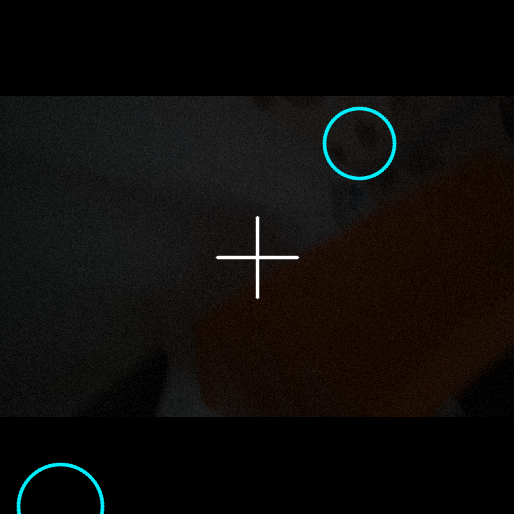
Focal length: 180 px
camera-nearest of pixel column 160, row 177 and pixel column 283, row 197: pixel column 160, row 177
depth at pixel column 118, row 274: 16.7 cm
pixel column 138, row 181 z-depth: 21.0 cm
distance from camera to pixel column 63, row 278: 14.6 cm
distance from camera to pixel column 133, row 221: 19.1 cm
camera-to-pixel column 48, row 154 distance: 17.3 cm
